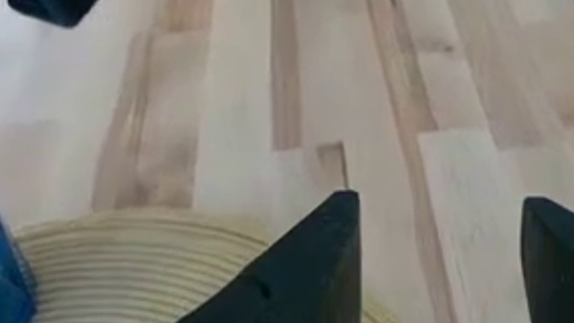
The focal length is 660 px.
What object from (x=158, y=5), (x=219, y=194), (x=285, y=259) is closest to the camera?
(x=285, y=259)

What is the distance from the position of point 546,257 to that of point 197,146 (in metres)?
0.33

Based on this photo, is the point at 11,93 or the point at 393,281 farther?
the point at 11,93

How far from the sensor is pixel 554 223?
0.09 meters

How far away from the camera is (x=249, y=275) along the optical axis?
7.8 centimetres

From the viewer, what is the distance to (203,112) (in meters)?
0.43

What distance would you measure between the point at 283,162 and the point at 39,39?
0.762 feet

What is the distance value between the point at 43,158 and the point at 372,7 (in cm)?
24.3

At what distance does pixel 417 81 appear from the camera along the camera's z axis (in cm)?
41.6

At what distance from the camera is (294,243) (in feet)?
0.28

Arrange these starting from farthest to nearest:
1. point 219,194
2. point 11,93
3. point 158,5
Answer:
point 158,5, point 11,93, point 219,194

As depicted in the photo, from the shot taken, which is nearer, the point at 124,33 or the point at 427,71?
the point at 427,71

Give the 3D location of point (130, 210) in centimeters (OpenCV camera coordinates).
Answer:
(-8.4, 2.6, 38.0)

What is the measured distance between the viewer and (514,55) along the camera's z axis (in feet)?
1.37

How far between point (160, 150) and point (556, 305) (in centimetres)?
34.5

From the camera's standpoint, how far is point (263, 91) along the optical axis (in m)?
0.43

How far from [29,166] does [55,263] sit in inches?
3.20

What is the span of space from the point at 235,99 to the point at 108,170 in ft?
0.29

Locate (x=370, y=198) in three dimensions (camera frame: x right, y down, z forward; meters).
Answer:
(0.047, 0.020, 0.361)

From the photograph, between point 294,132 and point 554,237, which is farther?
point 294,132

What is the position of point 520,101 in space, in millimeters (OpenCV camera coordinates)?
(146, -37, 392)

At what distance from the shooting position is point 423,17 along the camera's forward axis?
460 millimetres

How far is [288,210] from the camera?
1.200 ft
